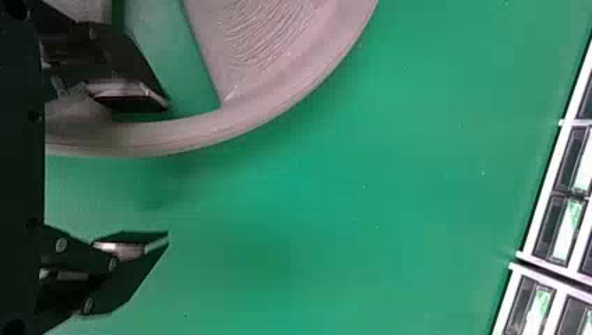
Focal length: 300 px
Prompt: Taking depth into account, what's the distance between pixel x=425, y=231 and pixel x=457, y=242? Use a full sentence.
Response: Pixel x=425, y=231 and pixel x=457, y=242 are 1.9 in apart.

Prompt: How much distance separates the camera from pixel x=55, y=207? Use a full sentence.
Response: Seen from the camera, pixel x=55, y=207 lies at a depth of 7.2 in.

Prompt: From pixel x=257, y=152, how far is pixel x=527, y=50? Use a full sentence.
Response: distance from pixel x=257, y=152 to pixel x=527, y=50 is roughly 12.1 in

